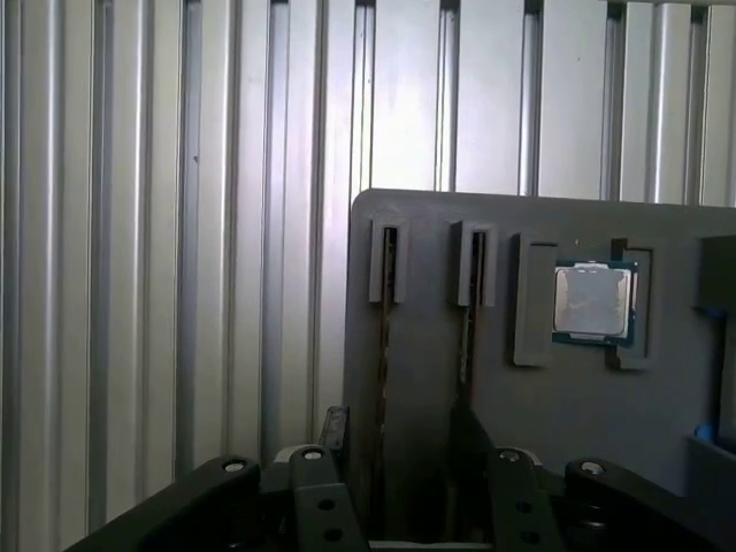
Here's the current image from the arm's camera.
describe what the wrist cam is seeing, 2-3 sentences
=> A dark grey fixture sits on the right, over a ribbed silver metal surface. It has two narrow vertical slots and a square chip with a silver top held between two raised brackets. Black gripper fingers reach in from the bottom edge.
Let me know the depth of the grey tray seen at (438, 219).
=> 8.0 inches.
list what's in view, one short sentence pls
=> A ribbed metal surface, a grey slotted fixture, a square processor chip, some blue bits at the right edge and a black two-fingered gripper.
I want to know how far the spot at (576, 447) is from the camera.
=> 8.2 inches.
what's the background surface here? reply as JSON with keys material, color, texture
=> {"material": "metal", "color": "silver", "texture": "ribbed with parallel grooves"}
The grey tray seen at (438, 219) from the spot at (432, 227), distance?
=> 0.2 inches.
